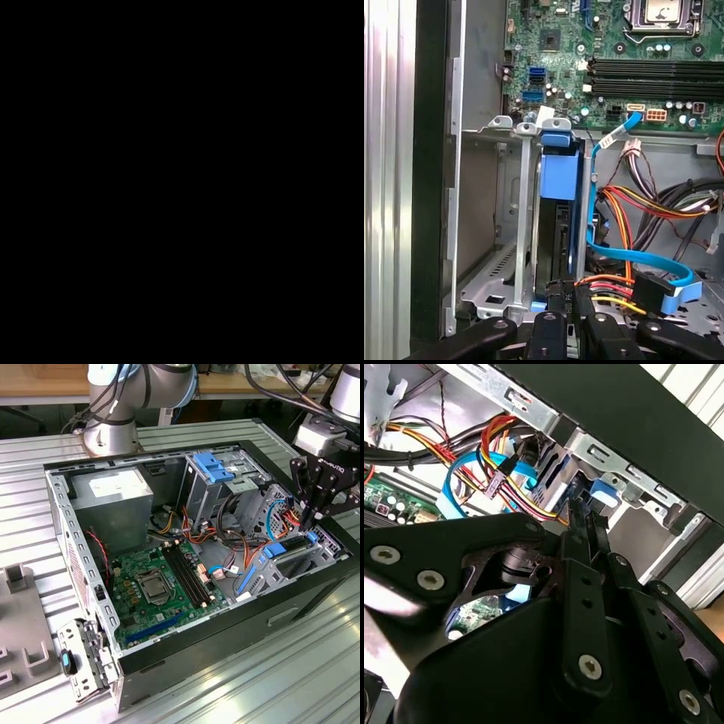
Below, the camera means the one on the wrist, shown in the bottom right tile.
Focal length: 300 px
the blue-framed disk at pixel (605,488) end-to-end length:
1.9 centimetres
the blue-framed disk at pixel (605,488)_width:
1.1 centimetres
